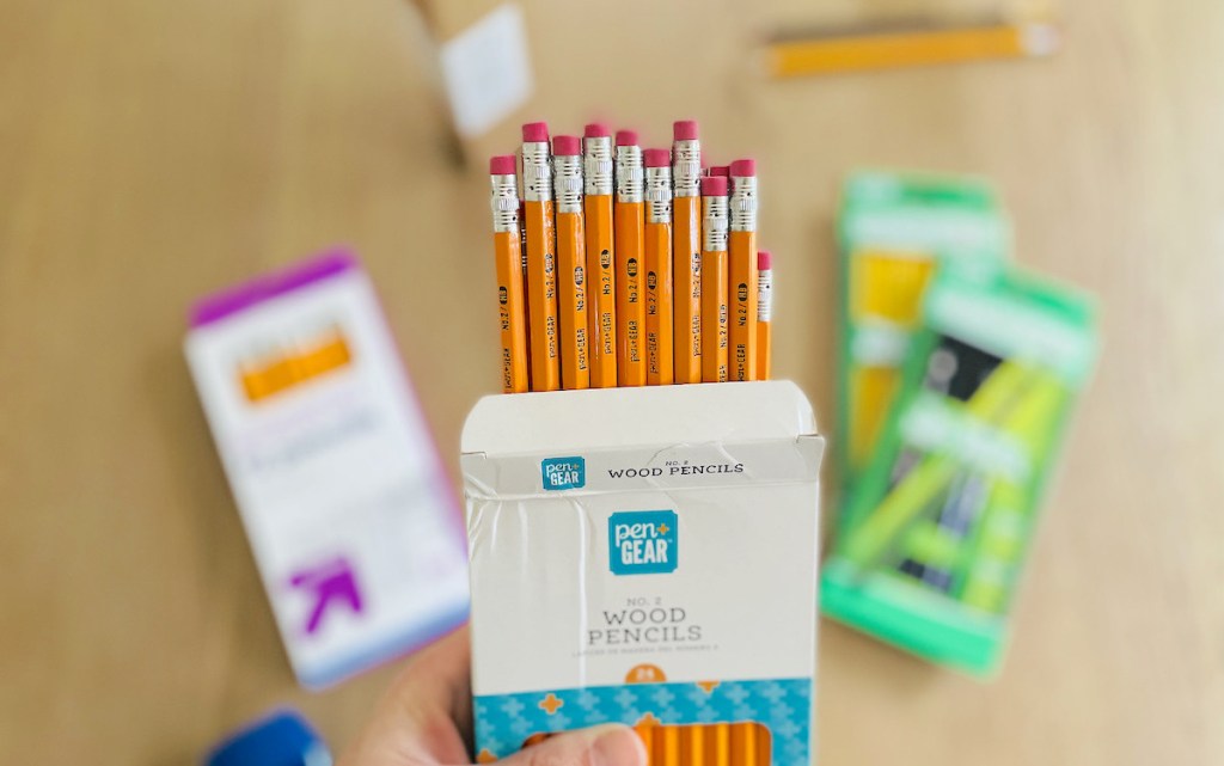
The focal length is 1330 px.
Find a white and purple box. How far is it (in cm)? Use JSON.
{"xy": [332, 467], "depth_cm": 58.7}
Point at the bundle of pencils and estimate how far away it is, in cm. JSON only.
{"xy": [626, 264], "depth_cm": 39.2}
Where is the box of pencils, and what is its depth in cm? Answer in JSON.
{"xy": [638, 464], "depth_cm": 38.9}
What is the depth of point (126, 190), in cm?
59.6
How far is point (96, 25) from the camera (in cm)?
60.9
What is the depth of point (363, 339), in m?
0.594
